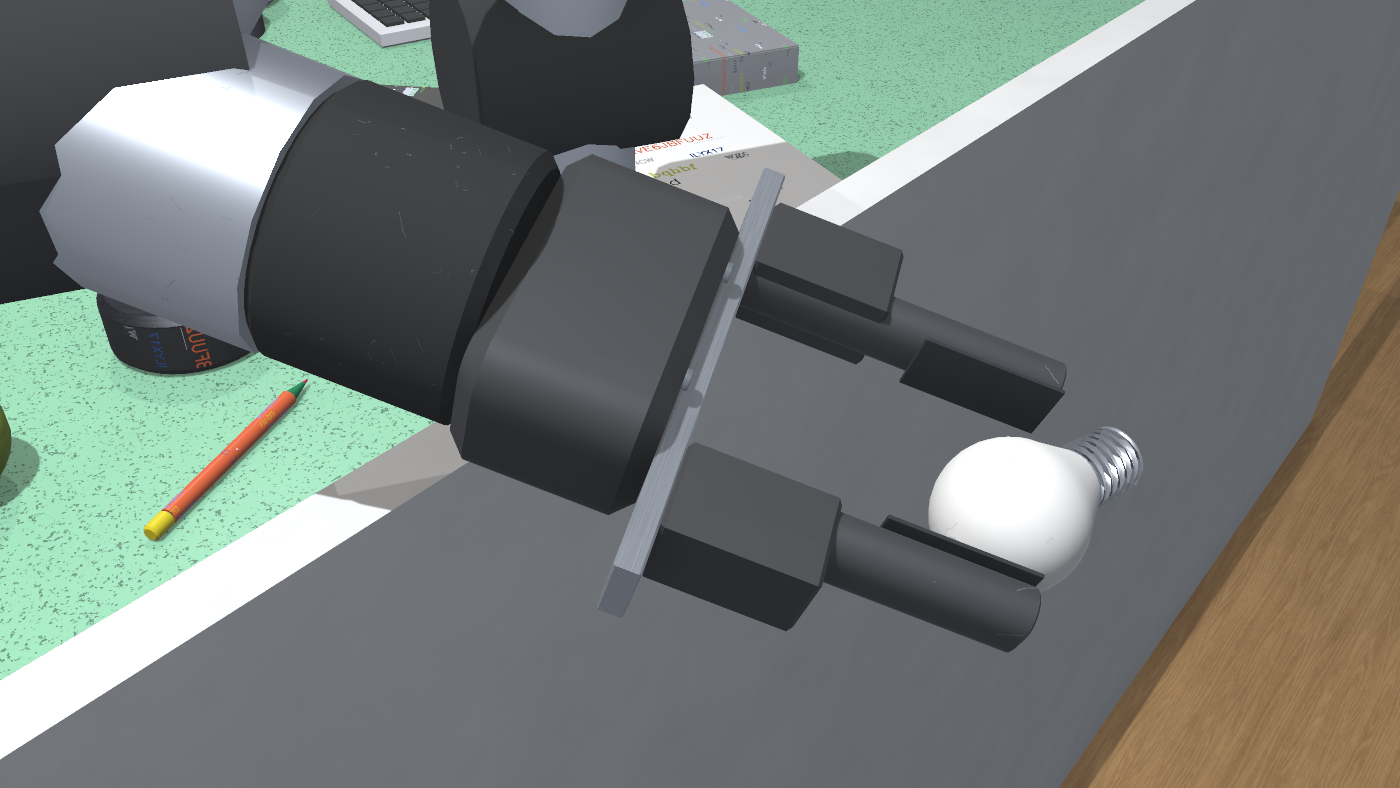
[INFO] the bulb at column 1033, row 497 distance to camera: 26.1cm
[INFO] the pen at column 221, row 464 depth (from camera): 55.5cm
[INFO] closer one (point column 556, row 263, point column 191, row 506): point column 556, row 263
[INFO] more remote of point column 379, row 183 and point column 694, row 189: point column 694, row 189
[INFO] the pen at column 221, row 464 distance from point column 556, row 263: 35.3cm
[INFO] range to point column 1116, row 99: 60.2cm
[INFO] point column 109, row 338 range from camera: 62.5cm
